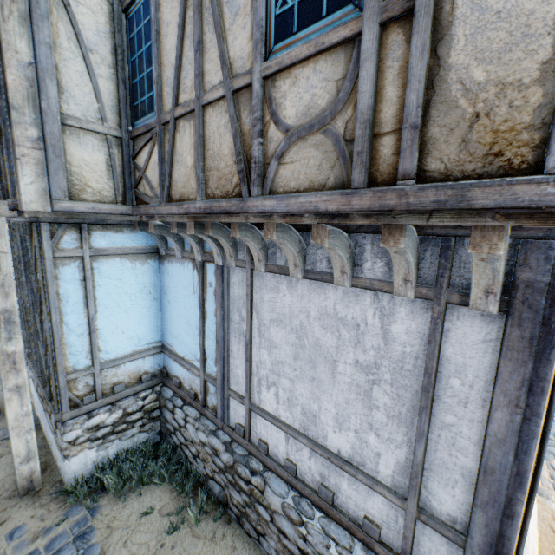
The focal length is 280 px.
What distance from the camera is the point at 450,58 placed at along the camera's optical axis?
4.33ft

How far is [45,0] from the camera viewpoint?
9.53 ft

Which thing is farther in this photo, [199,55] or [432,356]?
[199,55]

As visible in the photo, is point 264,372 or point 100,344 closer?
point 264,372

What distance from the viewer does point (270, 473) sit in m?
3.32

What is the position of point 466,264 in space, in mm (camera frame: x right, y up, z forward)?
(1266, 90, 1863)

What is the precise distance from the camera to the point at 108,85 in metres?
3.45

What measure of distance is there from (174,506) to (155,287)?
327 cm

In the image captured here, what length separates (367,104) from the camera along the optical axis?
5.13 feet

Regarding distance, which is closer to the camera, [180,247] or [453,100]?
[453,100]

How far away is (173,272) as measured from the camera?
14.9ft

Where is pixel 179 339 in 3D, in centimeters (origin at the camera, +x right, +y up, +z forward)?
(-163, -103, 463)

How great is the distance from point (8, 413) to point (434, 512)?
508 cm

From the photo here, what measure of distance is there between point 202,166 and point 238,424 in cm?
323

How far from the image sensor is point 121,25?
342cm

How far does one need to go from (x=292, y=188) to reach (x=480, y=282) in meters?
1.37

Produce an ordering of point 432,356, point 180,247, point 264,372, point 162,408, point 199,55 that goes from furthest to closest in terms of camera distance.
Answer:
point 162,408 → point 180,247 → point 264,372 → point 199,55 → point 432,356

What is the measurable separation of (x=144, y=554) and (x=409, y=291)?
170 inches

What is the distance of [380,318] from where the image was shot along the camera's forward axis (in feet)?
7.54

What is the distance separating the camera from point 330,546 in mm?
2674

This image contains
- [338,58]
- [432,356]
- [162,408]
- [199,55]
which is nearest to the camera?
[338,58]

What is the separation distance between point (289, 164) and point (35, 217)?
11.1ft

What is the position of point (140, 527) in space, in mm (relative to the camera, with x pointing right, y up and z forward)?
(-1792, -3261, 3617)
